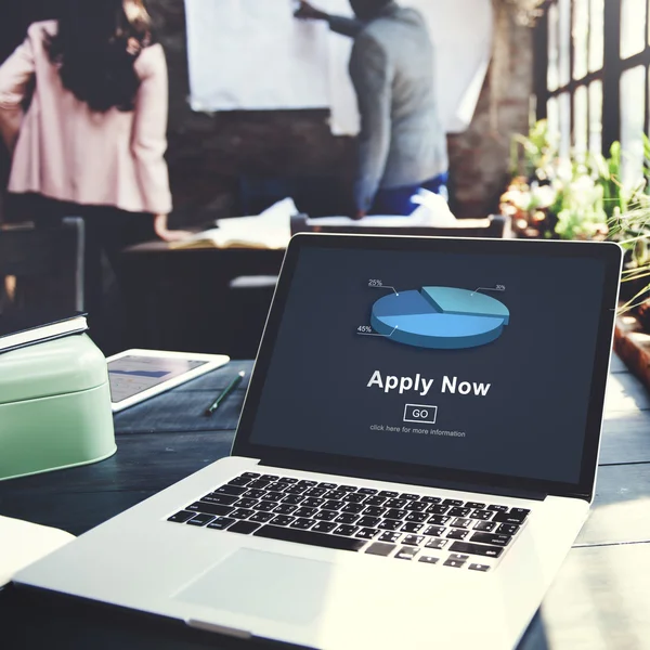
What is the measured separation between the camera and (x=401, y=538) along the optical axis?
59 cm

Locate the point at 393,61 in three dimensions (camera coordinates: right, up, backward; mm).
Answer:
(390, 1495, -4582)

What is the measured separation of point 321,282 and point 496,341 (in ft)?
0.69

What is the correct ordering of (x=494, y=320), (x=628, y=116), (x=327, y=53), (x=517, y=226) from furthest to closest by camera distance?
(x=327, y=53)
(x=517, y=226)
(x=628, y=116)
(x=494, y=320)

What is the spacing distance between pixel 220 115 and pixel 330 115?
65 centimetres

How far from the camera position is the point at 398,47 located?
4.55 metres

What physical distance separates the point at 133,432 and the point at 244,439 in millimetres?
223

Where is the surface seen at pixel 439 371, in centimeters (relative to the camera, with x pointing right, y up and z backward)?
(11, -4, -78)

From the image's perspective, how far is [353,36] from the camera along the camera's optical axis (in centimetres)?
457

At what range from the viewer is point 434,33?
4574 millimetres

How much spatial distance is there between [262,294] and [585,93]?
4.88 ft

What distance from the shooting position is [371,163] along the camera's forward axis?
4.65 m

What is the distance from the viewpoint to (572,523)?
632 mm

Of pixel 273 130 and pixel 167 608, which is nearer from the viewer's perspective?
pixel 167 608

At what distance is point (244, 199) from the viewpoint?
473cm

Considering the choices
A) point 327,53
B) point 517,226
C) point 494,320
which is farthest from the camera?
point 327,53

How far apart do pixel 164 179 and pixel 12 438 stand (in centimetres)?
410

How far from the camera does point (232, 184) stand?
4770 mm

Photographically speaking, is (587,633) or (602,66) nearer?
(587,633)

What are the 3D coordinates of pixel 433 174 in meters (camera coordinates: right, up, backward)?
(0.63, 0.86, -4.66)

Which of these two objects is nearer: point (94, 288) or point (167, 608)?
point (167, 608)

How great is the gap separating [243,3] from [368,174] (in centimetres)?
121

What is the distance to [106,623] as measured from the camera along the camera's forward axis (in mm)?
526
